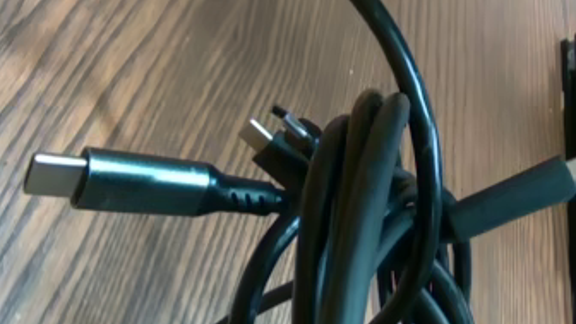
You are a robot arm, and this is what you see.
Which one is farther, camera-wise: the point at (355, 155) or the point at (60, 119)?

point at (60, 119)

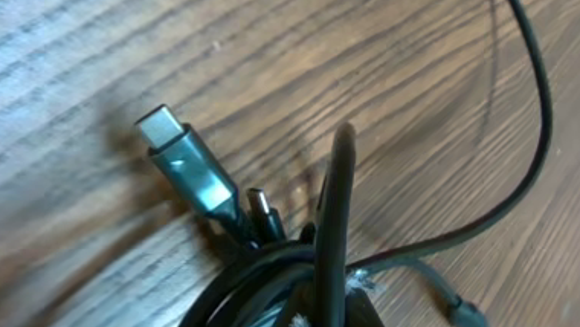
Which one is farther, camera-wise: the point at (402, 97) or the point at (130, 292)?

point at (402, 97)

